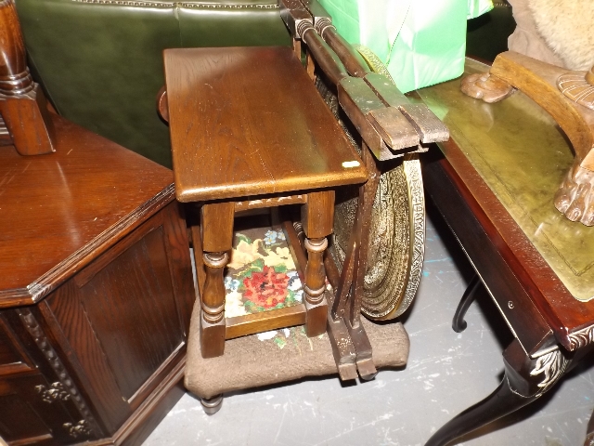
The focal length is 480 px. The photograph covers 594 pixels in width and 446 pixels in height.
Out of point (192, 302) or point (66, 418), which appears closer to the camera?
point (66, 418)

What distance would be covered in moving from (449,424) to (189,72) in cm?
105

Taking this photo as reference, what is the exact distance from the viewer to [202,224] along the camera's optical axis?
85 centimetres

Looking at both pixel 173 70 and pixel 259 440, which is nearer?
pixel 173 70

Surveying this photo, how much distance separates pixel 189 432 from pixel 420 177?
1.07 m

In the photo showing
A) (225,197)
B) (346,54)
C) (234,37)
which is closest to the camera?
(225,197)

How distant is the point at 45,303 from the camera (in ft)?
2.87

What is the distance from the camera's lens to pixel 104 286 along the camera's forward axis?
1013 millimetres

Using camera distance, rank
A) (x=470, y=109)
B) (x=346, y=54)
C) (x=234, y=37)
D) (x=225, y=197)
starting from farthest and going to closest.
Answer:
1. (x=234, y=37)
2. (x=470, y=109)
3. (x=346, y=54)
4. (x=225, y=197)

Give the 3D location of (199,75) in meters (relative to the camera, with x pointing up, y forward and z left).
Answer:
(0.32, 1.04, 0.21)

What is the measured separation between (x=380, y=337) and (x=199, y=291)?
494 mm

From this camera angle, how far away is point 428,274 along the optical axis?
186cm

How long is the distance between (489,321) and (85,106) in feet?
5.05

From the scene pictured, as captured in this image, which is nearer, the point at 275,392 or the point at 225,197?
the point at 225,197

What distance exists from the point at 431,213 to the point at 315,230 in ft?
4.04

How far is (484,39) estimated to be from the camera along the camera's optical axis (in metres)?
1.53

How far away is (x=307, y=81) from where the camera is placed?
1.06m

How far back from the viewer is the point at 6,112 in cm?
105

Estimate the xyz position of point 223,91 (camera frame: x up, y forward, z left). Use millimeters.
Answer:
(275, 996, 154)

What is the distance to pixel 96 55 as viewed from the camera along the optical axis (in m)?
1.32

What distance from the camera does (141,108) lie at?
1.46 metres

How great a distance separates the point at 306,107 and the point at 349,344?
56cm

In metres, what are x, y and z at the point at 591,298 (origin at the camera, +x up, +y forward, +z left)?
(-0.11, 0.72, -0.44)
